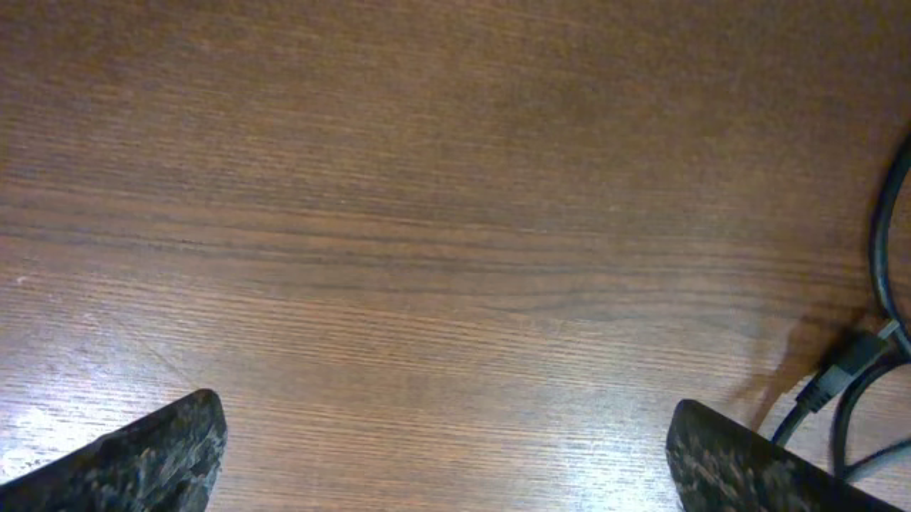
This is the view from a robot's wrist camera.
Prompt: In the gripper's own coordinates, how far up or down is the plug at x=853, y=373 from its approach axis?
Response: 2.7 inches down

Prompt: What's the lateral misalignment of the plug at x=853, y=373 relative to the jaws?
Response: 7.2 inches right

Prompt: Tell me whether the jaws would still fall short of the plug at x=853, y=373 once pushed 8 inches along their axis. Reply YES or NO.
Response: NO

